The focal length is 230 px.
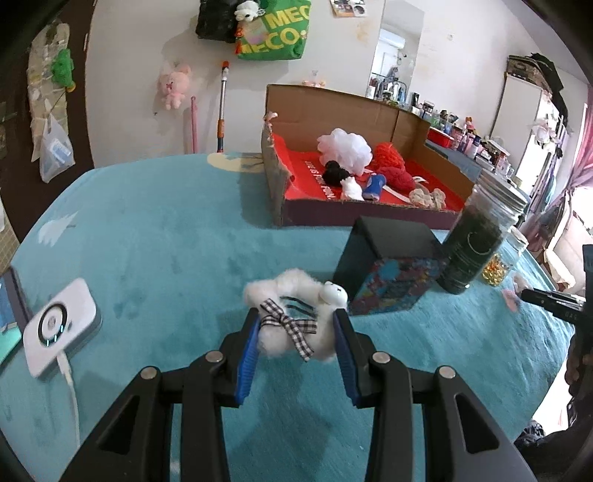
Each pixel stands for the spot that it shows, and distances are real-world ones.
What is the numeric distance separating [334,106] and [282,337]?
431mm

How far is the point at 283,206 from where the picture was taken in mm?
216

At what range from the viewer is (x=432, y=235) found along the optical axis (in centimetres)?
15.4

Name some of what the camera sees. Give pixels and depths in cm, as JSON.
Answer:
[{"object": "white bath pouf", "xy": [344, 148], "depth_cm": 32.8}, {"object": "cardboard box", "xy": [333, 111], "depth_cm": 37.6}, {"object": "white fluffy scrunchie", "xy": [292, 318], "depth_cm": 11.8}, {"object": "teal cloth", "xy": [148, 241], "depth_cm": 19.6}]

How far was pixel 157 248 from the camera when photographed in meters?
0.191

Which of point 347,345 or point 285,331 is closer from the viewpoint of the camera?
point 347,345

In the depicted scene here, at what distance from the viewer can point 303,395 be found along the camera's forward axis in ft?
0.399

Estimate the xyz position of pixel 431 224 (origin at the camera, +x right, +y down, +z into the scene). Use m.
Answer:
(0.190, -0.046, 0.280)

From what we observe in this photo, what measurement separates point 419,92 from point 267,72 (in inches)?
38.96

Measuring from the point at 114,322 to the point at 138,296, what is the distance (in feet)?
0.101

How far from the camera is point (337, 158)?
1.111 ft

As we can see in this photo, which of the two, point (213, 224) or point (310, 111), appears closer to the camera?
point (213, 224)

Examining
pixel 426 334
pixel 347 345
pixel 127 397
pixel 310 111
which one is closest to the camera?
pixel 127 397

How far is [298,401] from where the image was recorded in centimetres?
11.8

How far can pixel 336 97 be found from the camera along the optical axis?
14.00 inches

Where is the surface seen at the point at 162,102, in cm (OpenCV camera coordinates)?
(-75.2, -86.3, 87.9)

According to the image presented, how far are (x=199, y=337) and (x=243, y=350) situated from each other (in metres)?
0.075

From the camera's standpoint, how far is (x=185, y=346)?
131 millimetres
